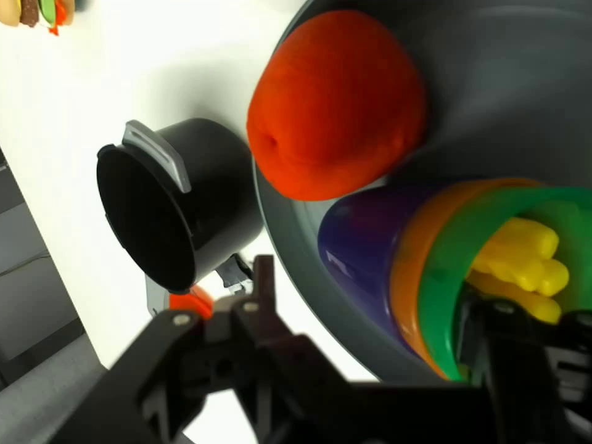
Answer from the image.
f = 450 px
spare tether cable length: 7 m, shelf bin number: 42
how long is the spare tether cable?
The spare tether cable is 7 m long.
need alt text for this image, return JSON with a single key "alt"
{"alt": "Gripper camera view of nested colourful cups and a round red-orange object in a dark grey container, beside a tipped black pot on a white surface"}
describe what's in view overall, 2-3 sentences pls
A wrist or gripper camera looks down at a white surface with a large dark grey round container holding a round red-orange object and a nested stack of colourful cups with something yellow inside. A small black pot with a grey handle lies on its side next to it. Dark gripper parts fill the bottom of the frame, and part of a toy-like burger shows at the top left.
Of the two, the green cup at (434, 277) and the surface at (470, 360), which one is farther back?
Out of the green cup at (434, 277) and the surface at (470, 360), the one further from the camera is the green cup at (434, 277).
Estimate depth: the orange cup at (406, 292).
The camera sees the orange cup at (406, 292) at a depth of 16.6 centimeters.
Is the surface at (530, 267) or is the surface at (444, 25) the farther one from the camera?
For the surface at (530, 267) versus the surface at (444, 25), the deeper object is the surface at (444, 25).
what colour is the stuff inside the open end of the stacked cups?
It's yellow.
